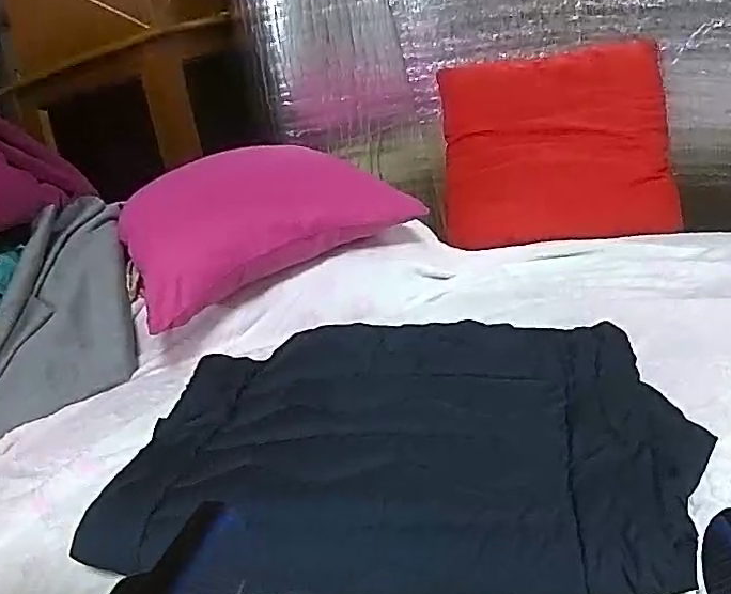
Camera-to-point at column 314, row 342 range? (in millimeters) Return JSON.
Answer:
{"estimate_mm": 659}
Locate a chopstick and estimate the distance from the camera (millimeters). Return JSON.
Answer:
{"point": null, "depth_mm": null}
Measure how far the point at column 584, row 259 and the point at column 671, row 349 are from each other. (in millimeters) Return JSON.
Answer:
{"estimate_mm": 269}
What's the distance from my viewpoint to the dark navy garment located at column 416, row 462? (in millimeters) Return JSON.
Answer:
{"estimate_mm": 494}
